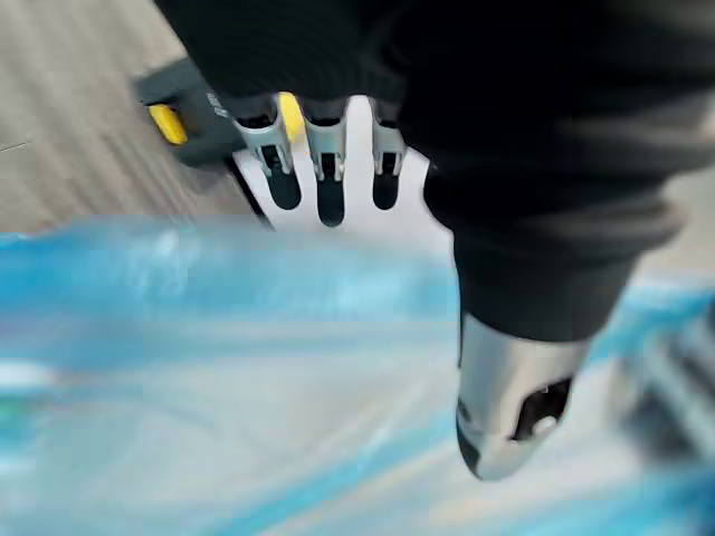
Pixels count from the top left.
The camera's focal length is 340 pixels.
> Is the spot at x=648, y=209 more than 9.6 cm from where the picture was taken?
No.
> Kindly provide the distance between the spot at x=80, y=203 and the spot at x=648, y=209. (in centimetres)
99.7 cm.
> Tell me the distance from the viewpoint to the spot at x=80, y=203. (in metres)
0.755 m.
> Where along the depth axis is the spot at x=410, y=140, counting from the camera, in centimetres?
6.2 cm.
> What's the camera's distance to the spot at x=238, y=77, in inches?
2.9 in.
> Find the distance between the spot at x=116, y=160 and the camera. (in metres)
0.874 m.
